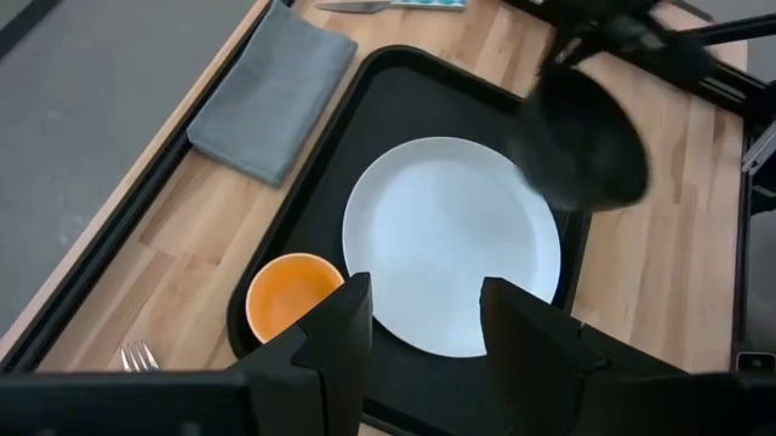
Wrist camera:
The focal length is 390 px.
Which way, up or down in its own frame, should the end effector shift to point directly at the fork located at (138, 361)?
Move down.
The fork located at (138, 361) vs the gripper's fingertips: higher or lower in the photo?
The fork located at (138, 361) is lower in the photo.
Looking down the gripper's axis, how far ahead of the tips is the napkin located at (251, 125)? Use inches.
Approx. 15.0 inches.
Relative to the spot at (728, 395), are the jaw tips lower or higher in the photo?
In the photo, the jaw tips appear higher than the spot at (728, 395).
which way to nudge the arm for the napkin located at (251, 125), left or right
The answer is left.
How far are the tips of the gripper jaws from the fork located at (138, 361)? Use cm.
It measures 38.7 centimetres.
